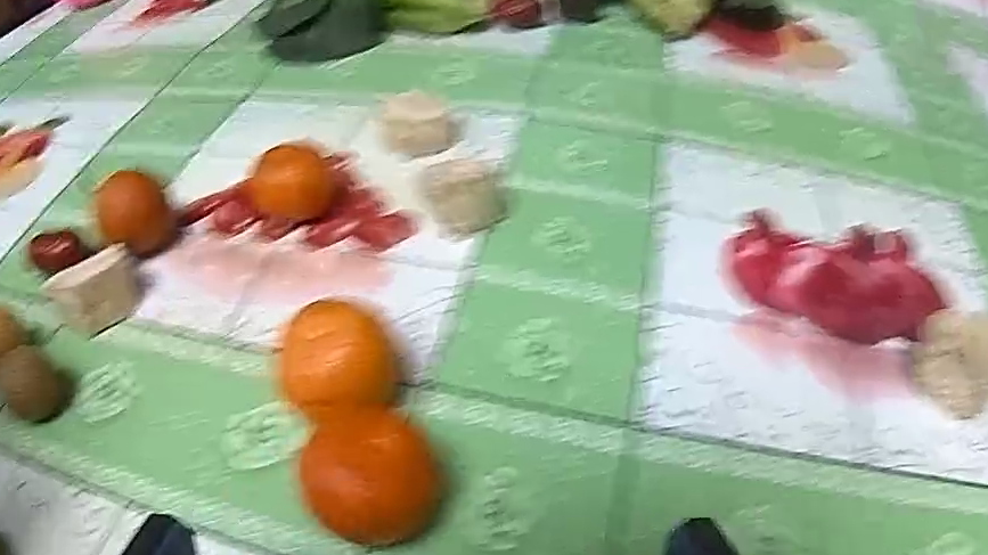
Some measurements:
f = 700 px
- Can I get the width of the orange at pixel (367,468) in millimeters? Number only.
= 31
- Quick one: depth of the orange at pixel (367,468) in millimeters? Number only.
= 152
- Please tell me the depth of the tangerine at pixel (292,186) as seen from the camera. (in millimeters) Number only.
= 235
